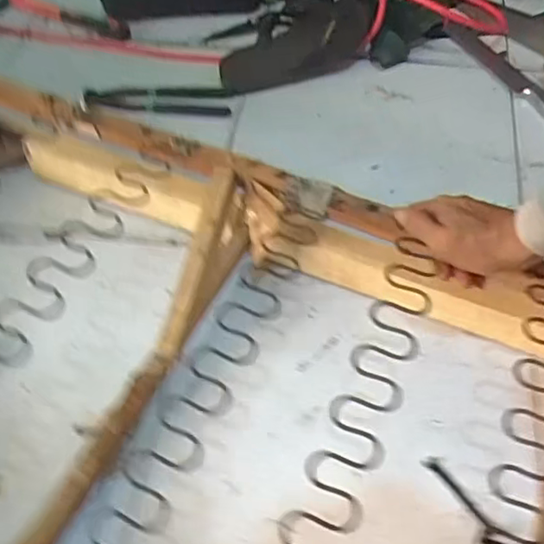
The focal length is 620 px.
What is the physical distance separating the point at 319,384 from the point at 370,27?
57.5 cm

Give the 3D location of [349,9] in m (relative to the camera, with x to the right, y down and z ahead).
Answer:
(0.118, -0.400, 0.951)

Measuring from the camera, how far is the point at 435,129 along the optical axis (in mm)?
878

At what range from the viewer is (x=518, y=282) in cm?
60.3

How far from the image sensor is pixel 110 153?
2.518ft

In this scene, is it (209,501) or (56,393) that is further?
(56,393)

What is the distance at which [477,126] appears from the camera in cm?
88.1

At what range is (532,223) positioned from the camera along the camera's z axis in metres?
0.505

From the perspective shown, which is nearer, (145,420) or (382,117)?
(145,420)

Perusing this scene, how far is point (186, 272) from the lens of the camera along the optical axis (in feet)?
2.183

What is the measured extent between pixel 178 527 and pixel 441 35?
813 millimetres

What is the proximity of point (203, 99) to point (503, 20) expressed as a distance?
51.7 cm

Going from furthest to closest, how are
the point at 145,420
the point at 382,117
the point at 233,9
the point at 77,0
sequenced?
the point at 77,0, the point at 233,9, the point at 382,117, the point at 145,420

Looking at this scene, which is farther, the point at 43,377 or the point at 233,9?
the point at 233,9

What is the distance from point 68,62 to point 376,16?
51.5cm

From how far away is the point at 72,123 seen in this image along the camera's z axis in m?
0.732

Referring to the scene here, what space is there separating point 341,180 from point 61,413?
472 mm

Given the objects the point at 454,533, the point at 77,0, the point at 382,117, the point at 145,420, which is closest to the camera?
the point at 454,533

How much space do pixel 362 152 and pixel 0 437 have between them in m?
0.576

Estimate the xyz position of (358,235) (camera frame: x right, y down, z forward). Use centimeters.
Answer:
(9.2, -3.9, 65.7)

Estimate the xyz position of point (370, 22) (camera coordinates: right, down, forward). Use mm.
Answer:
(149, -378, 947)

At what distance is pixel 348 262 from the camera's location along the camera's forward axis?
70.3 cm

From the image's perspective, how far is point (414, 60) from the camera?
3.207ft
